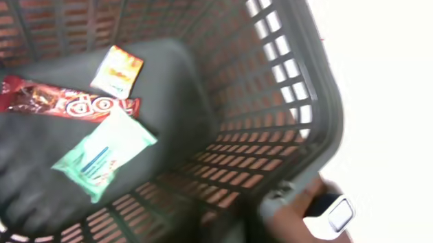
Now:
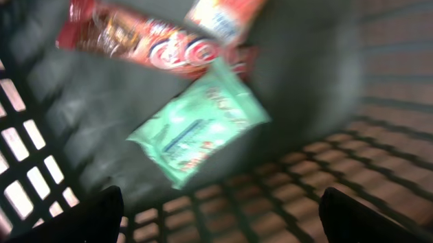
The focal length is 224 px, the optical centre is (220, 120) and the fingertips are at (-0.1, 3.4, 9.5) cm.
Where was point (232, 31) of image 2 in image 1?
[120, 90]
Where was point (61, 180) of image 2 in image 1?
out of view
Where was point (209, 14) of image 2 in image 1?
[105, 82]
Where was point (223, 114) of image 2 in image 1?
[124, 140]
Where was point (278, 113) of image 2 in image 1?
[166, 137]
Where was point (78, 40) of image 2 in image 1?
[10, 105]
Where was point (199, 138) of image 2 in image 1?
[108, 158]
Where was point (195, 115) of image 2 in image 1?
[104, 144]
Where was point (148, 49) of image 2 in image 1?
[64, 106]
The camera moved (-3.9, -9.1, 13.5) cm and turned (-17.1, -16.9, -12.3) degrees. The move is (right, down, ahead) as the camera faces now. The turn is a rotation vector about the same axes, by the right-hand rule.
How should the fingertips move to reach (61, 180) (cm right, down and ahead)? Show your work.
Match in image 1: out of view, so can't triangulate
Depth ≈ 20.7 cm
Right of the camera ≈ -14.9 cm
Down from the camera ≈ 5.7 cm
Offset = (right, down, depth) − fingertips = (-14.9, 5.7, 20.7) − (-0.1, 3.4, 9.5) = (-14.8, 2.3, 11.2) cm
Would the fingertips close on that exact spot? no
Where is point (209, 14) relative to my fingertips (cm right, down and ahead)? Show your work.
Match in image 1: (105, 82)
Lens distortion: small
Without the rotation = (105, 82) rotated by (17.1, 16.9, 12.3) degrees = (189, -3)
Parallax in x = 189 − 209 = -20 px
Pixels from centre = 189 − 220 = -31 px
Depth = (focal length × move right − pixels from centre × move ahead) / parallax = (224 × (-3.9) − (-31) × 13.5) / (-20) = (-873.6 − (-418.5)) / (-20) = -455.1 / (-20) = 22.8 cm
Right of the camera = (x − centre x) × depth / focal length = (209 − 220) × 22.8 / 224 = -1.1 cm
Down from the camera = (y − centre y) × depth / focal length = (14 − 120) × 22.8 / 224 = -10.8 cm
Offset = (right, down, depth) − fingertips = (-1.1, -10.8, 22.8) − (-0.1, 3.4, 9.5) = (-1.0, -14.2, 13.3) cm
Would the fingertips close on that exact spot? no
